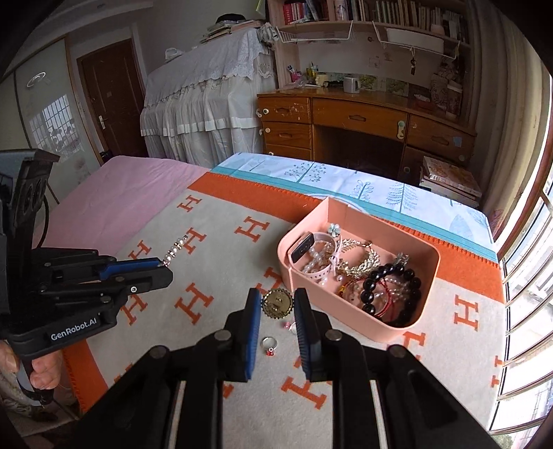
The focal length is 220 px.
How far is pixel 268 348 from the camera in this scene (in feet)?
0.642

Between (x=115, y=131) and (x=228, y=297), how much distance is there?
3.315m

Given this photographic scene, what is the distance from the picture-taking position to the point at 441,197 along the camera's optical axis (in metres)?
0.348

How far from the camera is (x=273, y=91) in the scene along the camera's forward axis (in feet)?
3.593

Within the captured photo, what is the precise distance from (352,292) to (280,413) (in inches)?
6.13

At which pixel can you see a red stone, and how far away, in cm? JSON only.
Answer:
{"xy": [269, 344], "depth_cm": 20.0}

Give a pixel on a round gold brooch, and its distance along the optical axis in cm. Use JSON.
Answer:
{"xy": [278, 304], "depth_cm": 11.2}

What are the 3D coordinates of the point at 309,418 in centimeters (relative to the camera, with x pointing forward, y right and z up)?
(13.6, 3.1, -18.1)

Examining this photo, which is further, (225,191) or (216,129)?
(216,129)

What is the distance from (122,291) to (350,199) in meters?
0.361

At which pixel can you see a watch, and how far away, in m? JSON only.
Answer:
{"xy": [304, 252], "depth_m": 0.273}

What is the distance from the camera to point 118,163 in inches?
48.41

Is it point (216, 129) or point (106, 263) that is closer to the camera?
point (106, 263)

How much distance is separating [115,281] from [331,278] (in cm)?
22.7

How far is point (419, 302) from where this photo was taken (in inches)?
7.14

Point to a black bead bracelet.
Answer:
(387,288)

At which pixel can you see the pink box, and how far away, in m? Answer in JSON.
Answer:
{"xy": [387, 327], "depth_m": 0.156}

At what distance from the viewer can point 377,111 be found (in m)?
0.805

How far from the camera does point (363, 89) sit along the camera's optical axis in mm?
1102

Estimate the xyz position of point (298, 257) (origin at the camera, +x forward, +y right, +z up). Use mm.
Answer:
(267, 27, -42)

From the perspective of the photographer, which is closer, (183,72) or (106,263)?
(106,263)

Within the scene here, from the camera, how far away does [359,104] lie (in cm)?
83.4
